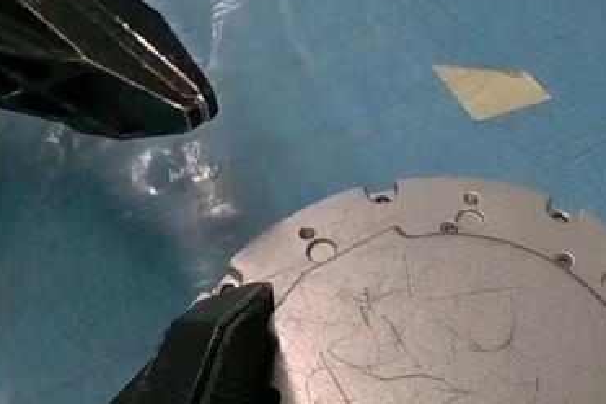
**Question:** longest dimension the small pale scrap
Use metres. Roughly is fine. Use a full sentence.
**Answer:** Lengthwise, the small pale scrap comes in at around 0.03 m.

**Question:** what depth is the small pale scrap at
Use metres. Roughly is fine. Use a full sentence.
**Answer:** Looking through the camera, the small pale scrap is about 0.19 m away.

